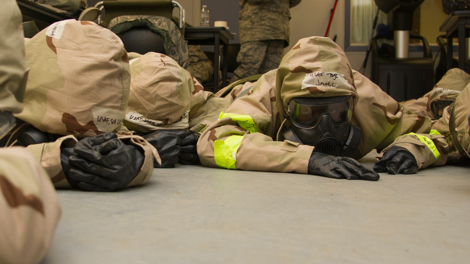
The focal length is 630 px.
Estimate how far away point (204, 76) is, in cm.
355.3
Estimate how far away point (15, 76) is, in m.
1.18
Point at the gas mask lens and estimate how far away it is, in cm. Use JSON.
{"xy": [319, 110], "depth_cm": 181.2}
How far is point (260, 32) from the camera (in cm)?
338.1
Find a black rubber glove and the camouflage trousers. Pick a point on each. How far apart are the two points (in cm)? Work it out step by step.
Black rubber glove: at (101, 163), depth ≈ 140.0 cm
Camouflage trousers: at (258, 58), depth ≈ 345.7 cm
Offset in the image plane ≈ 63.2 cm
Depth offset = 345.7 − 140.0 = 205.7 cm
Distance = √(offset in the image plane² + depth offset²) = √(63.2² + 205.7²) = 215.2 cm
